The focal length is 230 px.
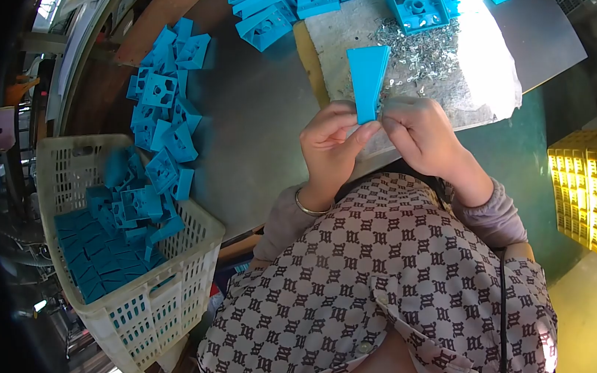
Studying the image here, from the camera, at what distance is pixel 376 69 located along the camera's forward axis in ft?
0.645

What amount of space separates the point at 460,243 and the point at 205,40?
65.5 centimetres

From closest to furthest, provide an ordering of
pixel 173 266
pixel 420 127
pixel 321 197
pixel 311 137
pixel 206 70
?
pixel 420 127, pixel 311 137, pixel 321 197, pixel 173 266, pixel 206 70

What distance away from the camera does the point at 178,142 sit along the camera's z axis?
0.495 meters

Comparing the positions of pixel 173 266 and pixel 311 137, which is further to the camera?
pixel 173 266

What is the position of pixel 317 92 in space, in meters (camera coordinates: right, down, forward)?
(0.028, -0.161, 0.368)

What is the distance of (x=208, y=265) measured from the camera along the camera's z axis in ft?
1.643

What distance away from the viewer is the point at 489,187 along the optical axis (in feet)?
0.712

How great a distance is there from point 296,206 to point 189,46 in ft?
1.686

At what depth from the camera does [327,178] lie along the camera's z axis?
0.276 metres

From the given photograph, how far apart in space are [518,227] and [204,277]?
0.655 m

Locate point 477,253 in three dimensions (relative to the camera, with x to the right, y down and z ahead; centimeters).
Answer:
(18.6, 7.7, 18.0)

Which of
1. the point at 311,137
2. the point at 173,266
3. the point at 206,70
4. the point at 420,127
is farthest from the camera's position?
the point at 206,70

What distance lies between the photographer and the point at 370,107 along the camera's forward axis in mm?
222

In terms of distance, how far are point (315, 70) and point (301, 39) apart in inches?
2.95

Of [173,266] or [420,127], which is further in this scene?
[173,266]

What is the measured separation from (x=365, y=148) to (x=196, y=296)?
0.557 metres

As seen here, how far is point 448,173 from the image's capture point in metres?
0.216

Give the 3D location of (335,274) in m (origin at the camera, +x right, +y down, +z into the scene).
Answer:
(0.038, 0.097, 0.235)

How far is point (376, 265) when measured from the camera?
0.224 meters

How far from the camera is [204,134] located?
0.517 m

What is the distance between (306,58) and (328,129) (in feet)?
0.654

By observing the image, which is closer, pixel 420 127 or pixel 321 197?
pixel 420 127
